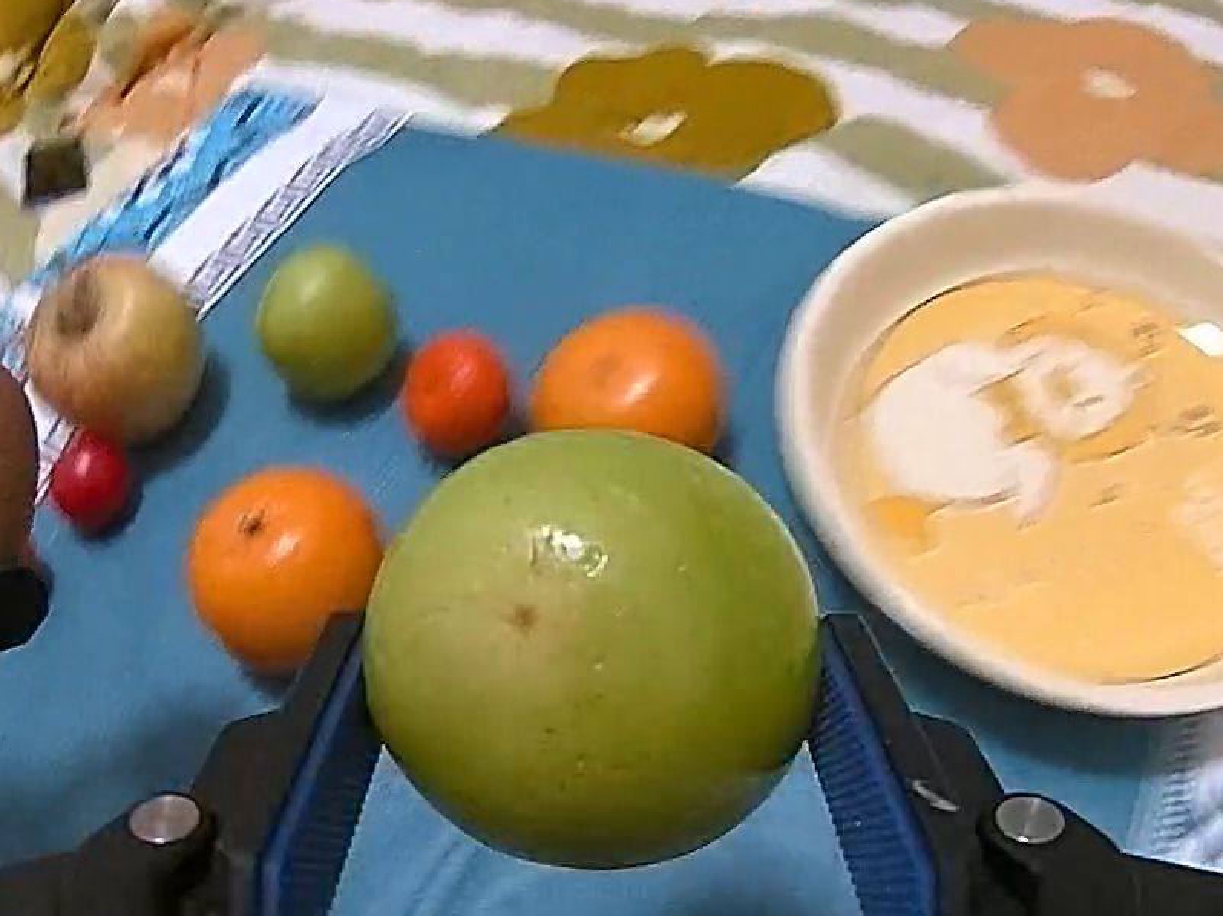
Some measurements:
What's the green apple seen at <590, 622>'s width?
0.049 m.
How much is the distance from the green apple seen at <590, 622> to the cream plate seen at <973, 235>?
0.279 m.
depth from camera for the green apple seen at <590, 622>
0.086 m.
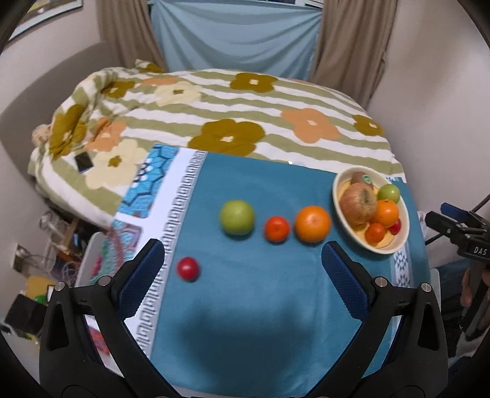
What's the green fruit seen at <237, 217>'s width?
0.048 m.
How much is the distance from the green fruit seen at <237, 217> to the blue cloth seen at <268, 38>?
1.450 m.
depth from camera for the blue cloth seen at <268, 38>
1.089 m.
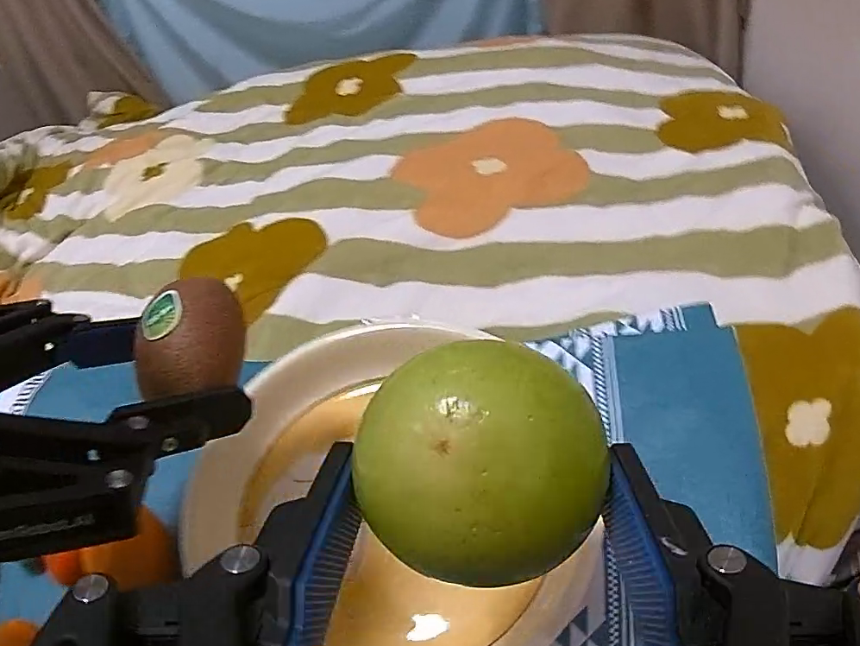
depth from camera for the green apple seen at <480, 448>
0.087 m.
